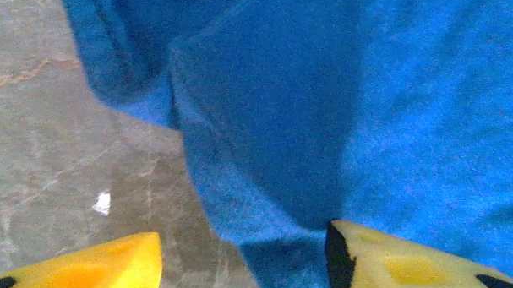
Query: Is the pointing axis of your fingers within 2 cm of the blue t-shirt at <379, 82>? Return a boolean.
Result: false
